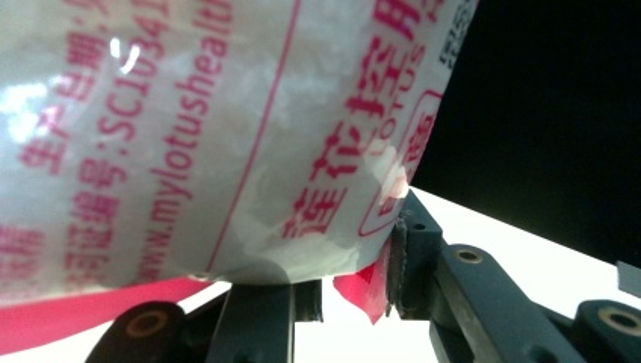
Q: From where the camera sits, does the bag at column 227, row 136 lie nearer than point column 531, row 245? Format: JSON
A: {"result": true}
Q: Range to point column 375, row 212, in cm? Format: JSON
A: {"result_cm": 6.3}
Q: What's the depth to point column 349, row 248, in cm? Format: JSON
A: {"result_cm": 6.7}
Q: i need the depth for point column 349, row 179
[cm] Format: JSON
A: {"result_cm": 5.6}
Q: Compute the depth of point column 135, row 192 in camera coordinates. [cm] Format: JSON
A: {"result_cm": 4.6}
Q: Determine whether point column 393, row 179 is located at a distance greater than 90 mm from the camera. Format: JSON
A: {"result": false}
